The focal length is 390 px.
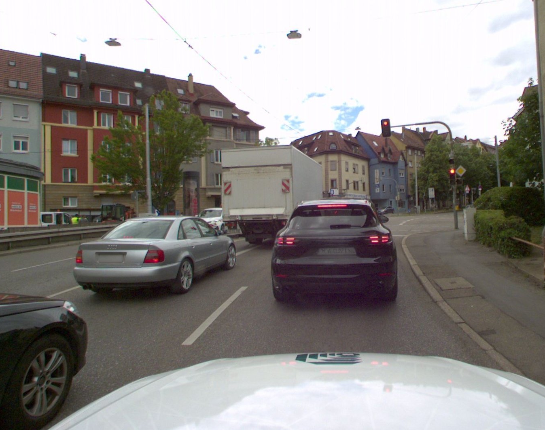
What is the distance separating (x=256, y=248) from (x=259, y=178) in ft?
8.04

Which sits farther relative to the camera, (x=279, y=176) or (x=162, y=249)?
(x=279, y=176)

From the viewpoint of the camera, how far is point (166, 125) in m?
28.6

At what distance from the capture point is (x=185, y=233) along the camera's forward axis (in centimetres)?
765

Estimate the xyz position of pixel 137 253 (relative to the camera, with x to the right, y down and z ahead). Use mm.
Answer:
(-2093, 596, 6640)

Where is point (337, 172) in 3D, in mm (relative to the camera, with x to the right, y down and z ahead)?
(11800, -7383, 68173)

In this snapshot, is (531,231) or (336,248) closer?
(336,248)

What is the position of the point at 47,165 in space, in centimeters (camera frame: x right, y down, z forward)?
(-2414, -540, 4654)

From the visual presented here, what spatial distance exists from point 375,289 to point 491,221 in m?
5.42

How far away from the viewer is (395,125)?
71.1 feet

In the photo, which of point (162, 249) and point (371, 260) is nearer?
point (371, 260)

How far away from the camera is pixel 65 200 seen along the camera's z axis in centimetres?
4788

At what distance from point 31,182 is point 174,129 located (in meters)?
13.6

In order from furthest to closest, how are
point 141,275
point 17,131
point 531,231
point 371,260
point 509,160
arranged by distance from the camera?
point 17,131, point 509,160, point 531,231, point 141,275, point 371,260

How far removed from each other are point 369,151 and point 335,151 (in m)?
12.3

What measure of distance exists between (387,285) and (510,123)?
541 inches

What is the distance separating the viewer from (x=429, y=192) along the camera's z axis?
60423 mm

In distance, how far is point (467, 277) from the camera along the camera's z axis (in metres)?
6.82

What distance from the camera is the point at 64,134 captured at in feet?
156

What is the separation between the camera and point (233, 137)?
5713 centimetres

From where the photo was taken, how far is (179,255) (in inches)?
282

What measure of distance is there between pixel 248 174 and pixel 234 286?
262 inches

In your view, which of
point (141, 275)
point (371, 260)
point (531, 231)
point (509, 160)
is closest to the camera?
point (371, 260)
